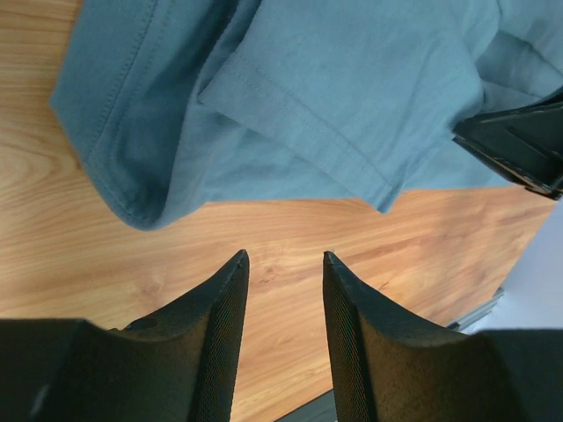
Input: Please tell me the depth of the spot at 333,98 as seen from the camera. No need to be exact.
Output: 19 cm
Input: Which is nearest the camera out of the spot at 281,318 and the spot at 340,53?
Output: The spot at 340,53
Input: Give the depth of the spot at 68,127 relative to the camera. No need to be exact.
Output: 14 cm
Input: What depth would a depth sensor at the camera report for the spot at 218,352? No need to be exact.
Output: 8 cm
Input: Give the depth of the spot at 386,245 relative to the camera. No need to be exact.
Output: 36 cm
Input: How far is the spot at 315,36 to the spot at 281,318? No need to be exact.
Output: 24 cm
Input: So is the spot at 315,36 further from the camera than 24 cm, would you say?
Output: No
